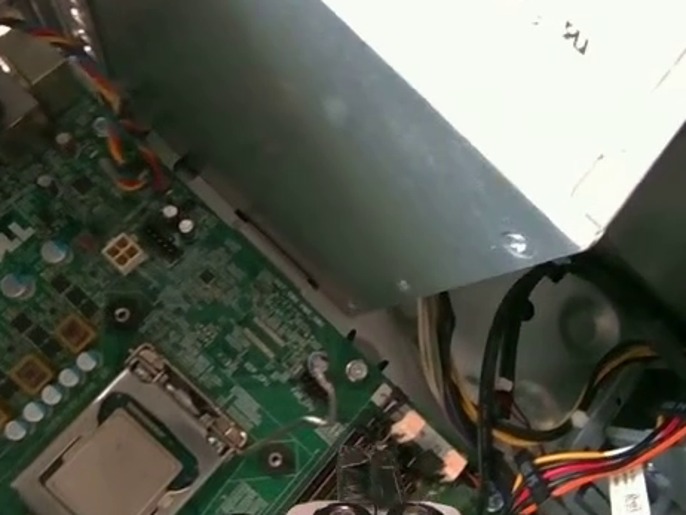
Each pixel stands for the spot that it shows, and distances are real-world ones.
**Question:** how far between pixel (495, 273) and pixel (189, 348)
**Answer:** 0.131 m

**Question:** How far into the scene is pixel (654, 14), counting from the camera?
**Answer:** 0.106 m

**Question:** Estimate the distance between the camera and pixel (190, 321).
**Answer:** 0.216 m

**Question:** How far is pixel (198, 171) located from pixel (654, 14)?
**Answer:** 0.172 m

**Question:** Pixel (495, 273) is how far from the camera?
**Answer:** 0.121 m

